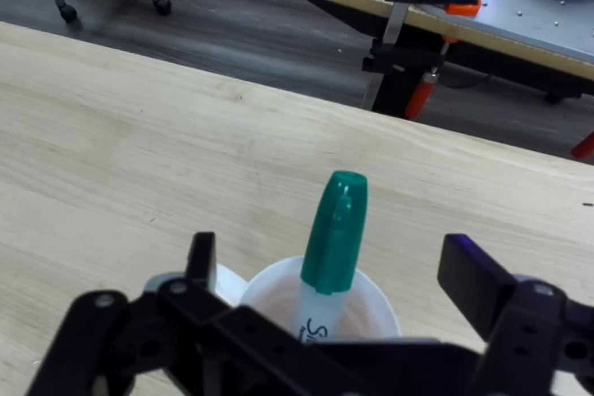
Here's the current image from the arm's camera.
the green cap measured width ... 2.0 centimeters.
